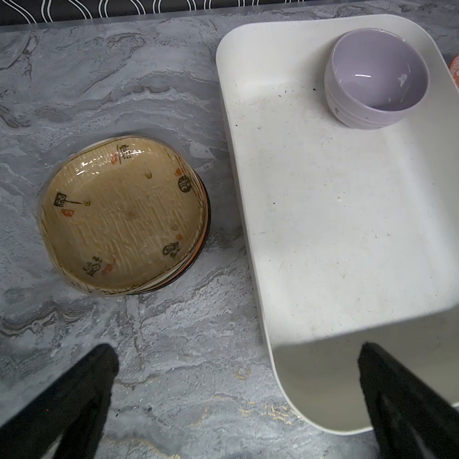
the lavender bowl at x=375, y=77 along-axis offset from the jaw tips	29.8 centimeters.
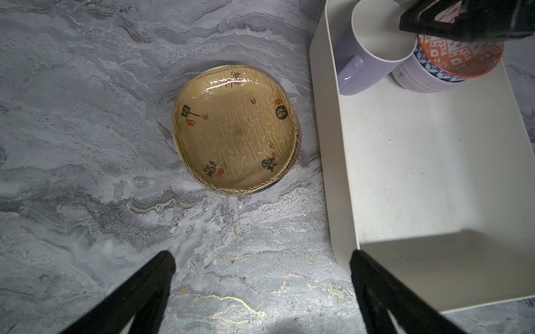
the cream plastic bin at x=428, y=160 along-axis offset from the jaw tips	19.8 centimeters.
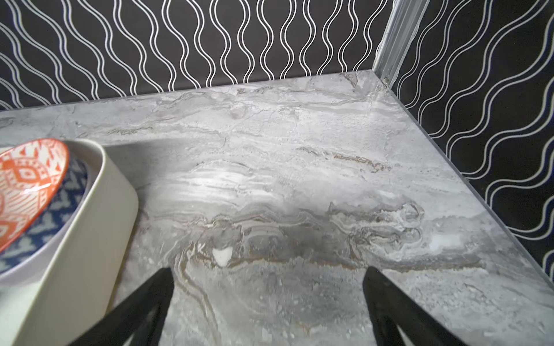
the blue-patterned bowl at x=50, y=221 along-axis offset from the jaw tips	5.5 centimeters.
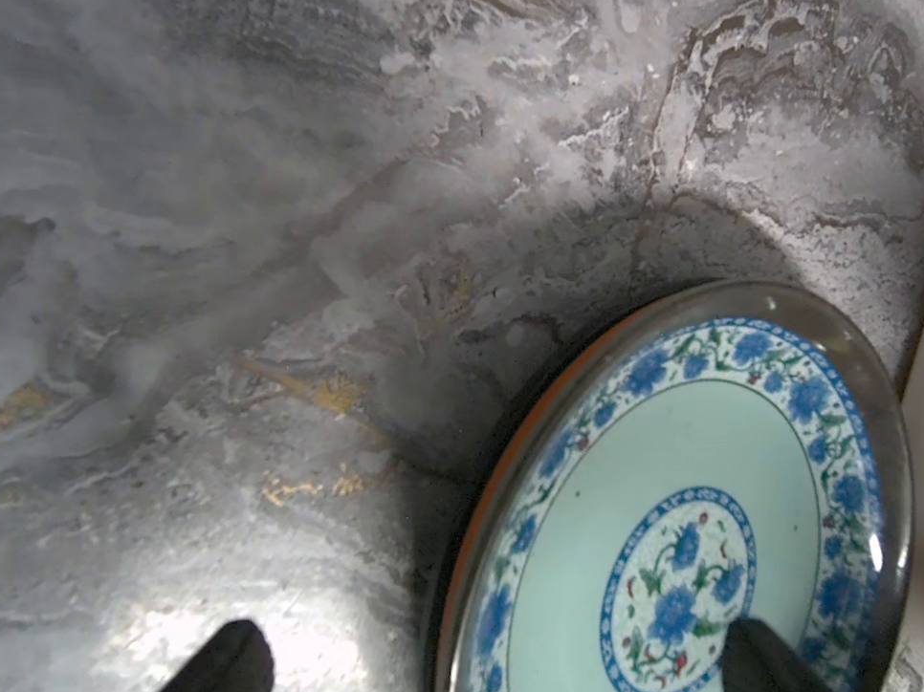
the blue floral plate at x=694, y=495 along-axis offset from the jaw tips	6.4 centimeters.
